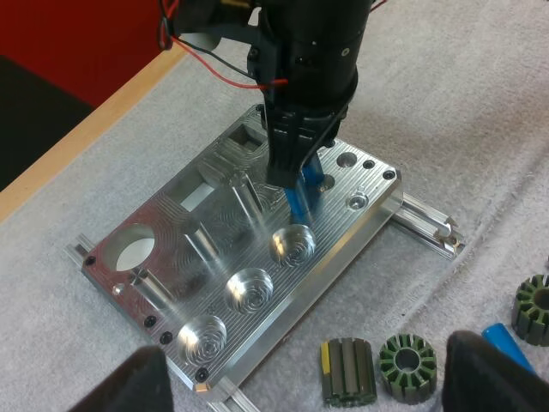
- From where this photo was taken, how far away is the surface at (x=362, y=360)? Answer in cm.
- about 37.4 centimetres
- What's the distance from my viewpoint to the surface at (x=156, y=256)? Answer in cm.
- about 44.0 centimetres
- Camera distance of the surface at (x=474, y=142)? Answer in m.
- about 0.497 metres
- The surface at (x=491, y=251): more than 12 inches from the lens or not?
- yep
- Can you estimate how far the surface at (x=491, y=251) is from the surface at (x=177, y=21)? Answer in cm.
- about 29.9 centimetres
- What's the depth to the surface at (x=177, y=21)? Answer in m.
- about 0.300 metres
